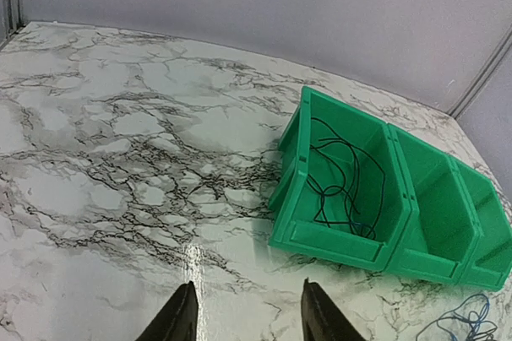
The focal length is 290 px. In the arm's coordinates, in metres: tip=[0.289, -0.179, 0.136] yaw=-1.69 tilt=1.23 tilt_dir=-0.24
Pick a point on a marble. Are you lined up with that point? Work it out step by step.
Marble: pixel (126, 156)
Spot straight below the gripper: (194, 335)
Gap right in the picture: about -0.088 m
Gap up in the picture: about 0.161 m
Picture right, in the arm's axes = (cos(yaw), sin(yaw)) = (cos(-1.69), sin(-1.69)) = (-0.119, -0.993)
Picture up, in the arm's axes = (-sin(yaw), cos(yaw)) = (0.993, -0.119)
Move = gap right * picture right + gap up * picture up = -0.088 * (-0.119, -0.993) + 0.161 * (0.993, -0.119) = (0.170, 0.068) m
New position = tip + move = (0.289, -0.179) + (0.170, 0.068) = (0.459, -0.111) m
Distance to move = sqrt(0.170^2 + 0.068^2) = 0.183 m
Lined up (within 0.02 m)? 0.183 >= 0.02, so no
